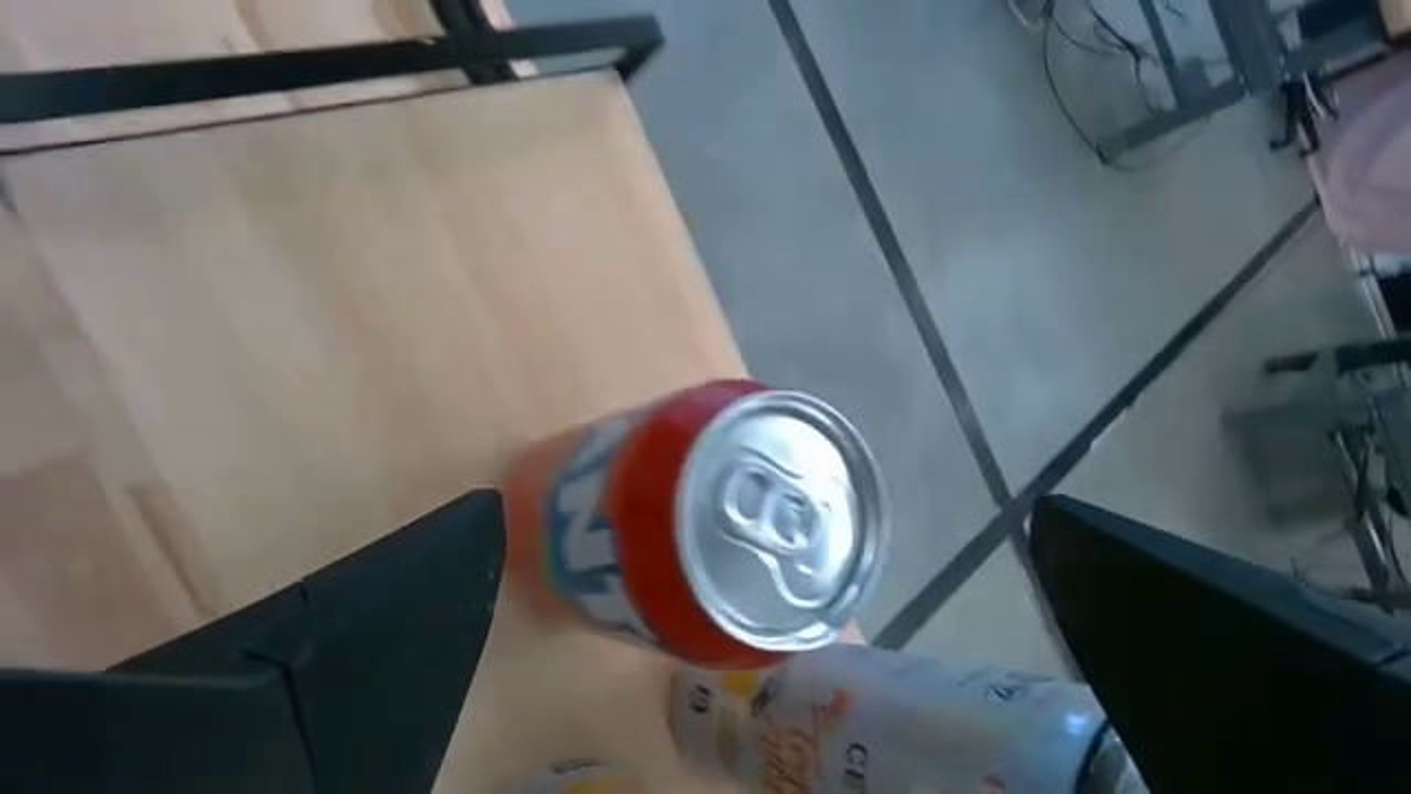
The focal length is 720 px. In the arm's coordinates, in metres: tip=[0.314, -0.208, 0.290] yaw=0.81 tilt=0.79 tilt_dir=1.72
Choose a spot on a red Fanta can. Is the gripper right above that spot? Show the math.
Red Fanta can: pixel (739, 530)
Going straight down, the gripper lands at: (685, 528)
Gap right in the image ≈ 0.011 m
Gap up in the image ≈ 0.000 m
Image right, in the arm's axes = (cos(yaw), sin(yaw)) = (cos(0.81), sin(0.81)) = (0.689, 0.724)
Image up, in the arm's axes = (-sin(yaw), cos(yaw)) = (-0.724, 0.689)
Move = gap right × image right + gap up × image up = 0.011 × (0.689, 0.724) + 0.000 × (-0.724, 0.689) = (0.008, 0.008) m
Goal = tip + move = (0.314, -0.208) + (0.008, 0.008) = (0.322, -0.200) m
Length of the move = √(0.008² + 0.008²) = 0.011 m
Lined up (within 0.02 m)? 0.011 < 0.02, so yes
